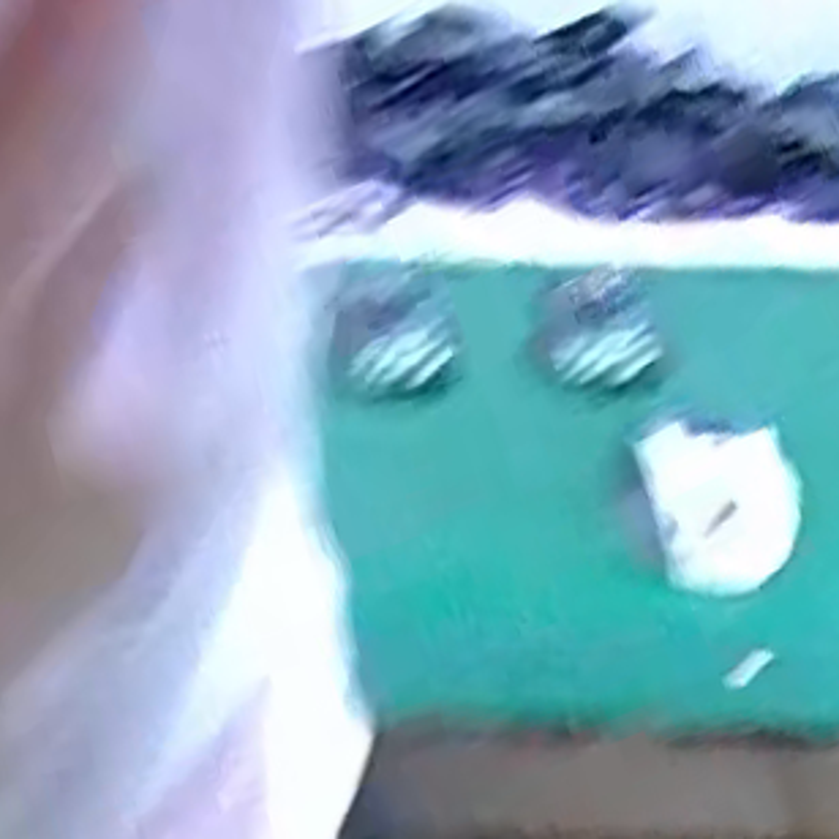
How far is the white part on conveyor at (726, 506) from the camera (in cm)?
65.1
